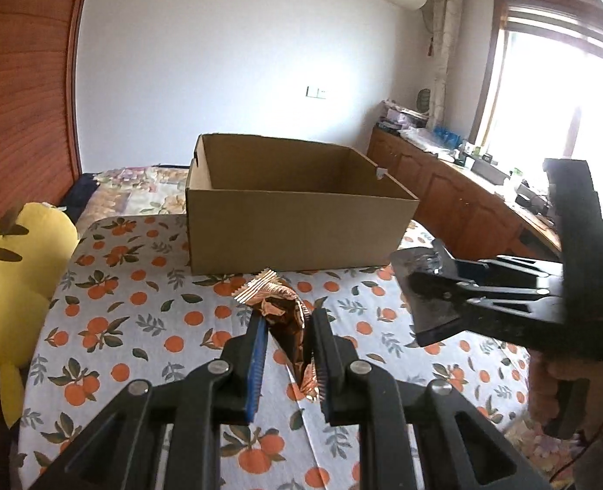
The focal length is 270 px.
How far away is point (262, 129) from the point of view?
1.938 meters

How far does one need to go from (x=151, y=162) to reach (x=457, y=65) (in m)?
2.614

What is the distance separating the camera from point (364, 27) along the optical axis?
62.18 inches

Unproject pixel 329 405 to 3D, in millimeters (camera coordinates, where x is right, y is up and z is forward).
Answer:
(8, -46, 66)

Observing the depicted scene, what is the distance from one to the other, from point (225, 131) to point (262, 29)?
2.807ft

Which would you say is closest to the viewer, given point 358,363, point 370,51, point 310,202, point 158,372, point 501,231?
point 358,363

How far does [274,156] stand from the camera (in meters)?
0.491

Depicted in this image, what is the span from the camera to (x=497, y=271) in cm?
18.3

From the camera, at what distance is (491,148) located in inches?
62.20

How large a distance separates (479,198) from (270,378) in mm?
1534

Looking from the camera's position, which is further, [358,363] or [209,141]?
[209,141]

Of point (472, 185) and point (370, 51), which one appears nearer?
point (472, 185)

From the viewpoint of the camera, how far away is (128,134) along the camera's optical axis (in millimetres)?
1593

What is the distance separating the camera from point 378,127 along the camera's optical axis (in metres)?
2.118

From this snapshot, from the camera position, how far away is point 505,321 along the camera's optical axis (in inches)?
4.30

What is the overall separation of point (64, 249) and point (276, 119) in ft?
6.074

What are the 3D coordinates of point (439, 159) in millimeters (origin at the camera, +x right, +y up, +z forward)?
(923, 570, 1541)

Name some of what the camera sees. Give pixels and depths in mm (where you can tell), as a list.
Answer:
- red-brown wooden panel (3, 112)
- crinkled copper foil snack packet (279, 312): 116 mm
- open brown cardboard box (293, 216): 306 mm
- orange-print tablecloth (129, 307): 257 mm
- yellow plush toy (7, 281)
